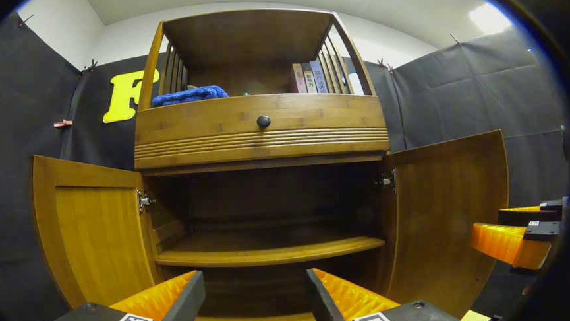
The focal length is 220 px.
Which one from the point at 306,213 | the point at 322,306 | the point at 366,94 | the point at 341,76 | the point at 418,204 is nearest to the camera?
the point at 322,306

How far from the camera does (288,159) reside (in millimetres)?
421

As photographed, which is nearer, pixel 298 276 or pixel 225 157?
pixel 225 157

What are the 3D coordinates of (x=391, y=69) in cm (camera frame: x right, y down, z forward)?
(79.3, -75.1, 125.4)

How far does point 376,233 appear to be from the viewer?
46.4 centimetres

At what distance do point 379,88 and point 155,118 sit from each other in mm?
1287

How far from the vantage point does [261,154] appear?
40.8 centimetres

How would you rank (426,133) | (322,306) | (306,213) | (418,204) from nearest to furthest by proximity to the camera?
(322,306) < (418,204) < (306,213) < (426,133)

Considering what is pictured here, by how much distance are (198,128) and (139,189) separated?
0.625 ft

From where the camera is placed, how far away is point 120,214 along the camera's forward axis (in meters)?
0.261

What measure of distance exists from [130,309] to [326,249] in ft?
1.370

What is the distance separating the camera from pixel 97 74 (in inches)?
29.37

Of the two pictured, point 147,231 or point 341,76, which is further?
point 341,76

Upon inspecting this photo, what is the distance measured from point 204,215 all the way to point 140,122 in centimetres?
47.5

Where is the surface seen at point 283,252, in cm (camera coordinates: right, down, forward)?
(0.1, 22.7, 42.2)

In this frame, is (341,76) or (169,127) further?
(341,76)

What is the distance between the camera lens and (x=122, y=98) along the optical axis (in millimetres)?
773

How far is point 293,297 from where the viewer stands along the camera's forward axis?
592mm

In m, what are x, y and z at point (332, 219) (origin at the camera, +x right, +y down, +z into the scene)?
(0.182, 0.244, 0.745)

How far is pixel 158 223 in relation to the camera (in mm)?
422

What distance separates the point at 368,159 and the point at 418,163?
0.441 ft

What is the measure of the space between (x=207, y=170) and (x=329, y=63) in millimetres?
654

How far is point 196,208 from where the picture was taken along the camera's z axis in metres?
0.718
